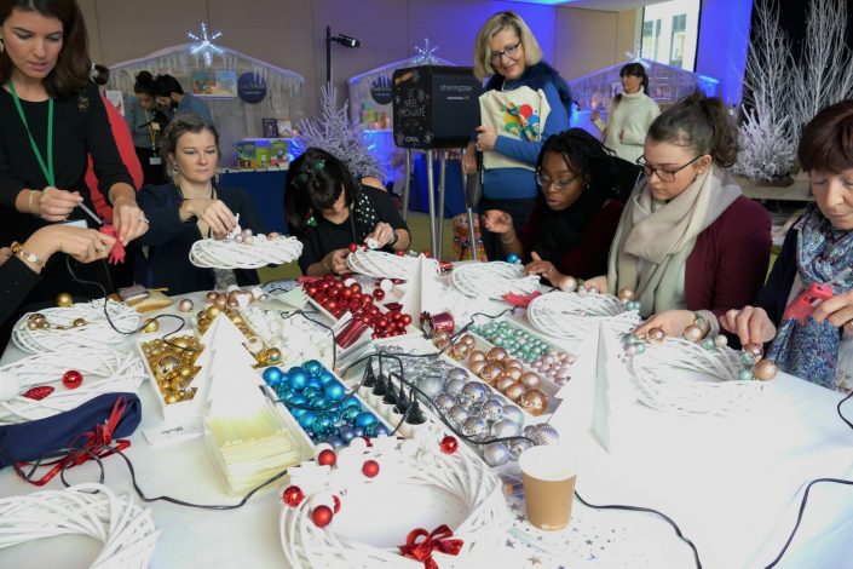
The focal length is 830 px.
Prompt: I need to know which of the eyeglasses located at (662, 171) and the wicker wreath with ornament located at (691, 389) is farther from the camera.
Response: The eyeglasses

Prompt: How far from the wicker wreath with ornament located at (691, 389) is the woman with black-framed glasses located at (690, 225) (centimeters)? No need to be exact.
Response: 60 cm

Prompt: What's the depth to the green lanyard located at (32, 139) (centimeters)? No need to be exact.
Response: 214 cm

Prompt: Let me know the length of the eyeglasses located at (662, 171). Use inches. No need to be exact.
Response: 6 in

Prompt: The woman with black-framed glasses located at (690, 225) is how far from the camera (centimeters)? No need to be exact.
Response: 195 cm

